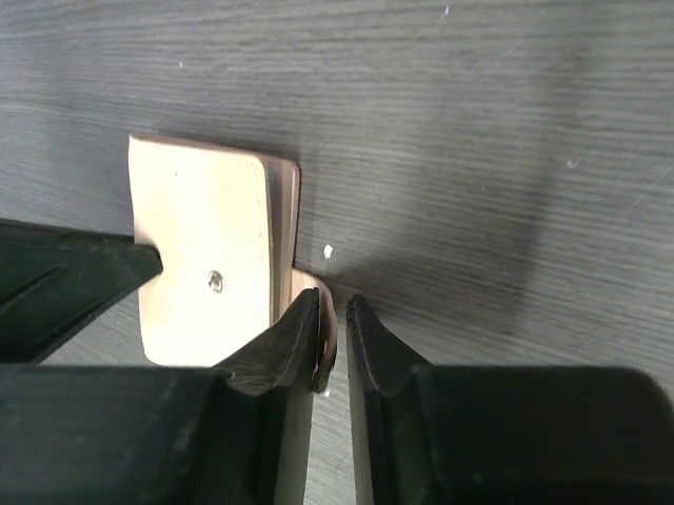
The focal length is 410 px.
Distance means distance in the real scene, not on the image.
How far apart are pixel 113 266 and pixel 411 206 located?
0.407ft

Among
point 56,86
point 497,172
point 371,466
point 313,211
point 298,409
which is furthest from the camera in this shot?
point 56,86

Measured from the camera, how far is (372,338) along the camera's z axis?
0.099m

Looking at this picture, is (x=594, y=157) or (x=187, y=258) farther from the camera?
(x=187, y=258)

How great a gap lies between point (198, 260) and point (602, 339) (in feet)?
0.459

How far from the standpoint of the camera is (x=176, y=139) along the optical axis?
166 millimetres

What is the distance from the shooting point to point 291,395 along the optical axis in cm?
7.6

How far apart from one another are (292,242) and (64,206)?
0.163m

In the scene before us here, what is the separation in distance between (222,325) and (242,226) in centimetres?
4.7

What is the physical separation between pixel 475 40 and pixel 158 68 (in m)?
0.128

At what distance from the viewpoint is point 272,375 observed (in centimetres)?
7.6

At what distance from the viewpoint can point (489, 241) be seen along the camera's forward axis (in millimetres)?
121

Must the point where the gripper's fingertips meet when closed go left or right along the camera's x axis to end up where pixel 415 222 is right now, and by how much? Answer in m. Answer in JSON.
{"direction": "right", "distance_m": 0.027}

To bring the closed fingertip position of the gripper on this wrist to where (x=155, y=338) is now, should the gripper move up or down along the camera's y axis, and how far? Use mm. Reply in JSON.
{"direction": "down", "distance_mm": 23}

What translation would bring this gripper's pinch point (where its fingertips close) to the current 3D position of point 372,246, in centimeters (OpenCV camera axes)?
(1.4, -2.0, -0.8)

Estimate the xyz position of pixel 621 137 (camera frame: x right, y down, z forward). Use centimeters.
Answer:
(6.9, -2.8, 9.9)

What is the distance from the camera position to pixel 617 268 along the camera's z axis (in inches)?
4.19

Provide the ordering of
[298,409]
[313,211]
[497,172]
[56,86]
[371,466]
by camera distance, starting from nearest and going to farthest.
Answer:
1. [371,466]
2. [298,409]
3. [497,172]
4. [313,211]
5. [56,86]

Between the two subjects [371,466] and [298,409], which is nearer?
[371,466]

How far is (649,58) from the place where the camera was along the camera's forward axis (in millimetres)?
93

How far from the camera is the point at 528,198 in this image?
0.113m

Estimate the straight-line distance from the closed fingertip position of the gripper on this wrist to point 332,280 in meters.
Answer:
0.009

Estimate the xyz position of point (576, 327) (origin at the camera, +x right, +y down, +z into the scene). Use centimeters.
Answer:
(6.7, 2.1, 11.5)

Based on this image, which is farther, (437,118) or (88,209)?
(88,209)

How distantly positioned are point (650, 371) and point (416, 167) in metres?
0.085

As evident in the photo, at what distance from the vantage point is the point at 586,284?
0.111 metres

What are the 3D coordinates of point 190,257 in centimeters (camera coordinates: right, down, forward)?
(-6.0, 0.2, 16.6)
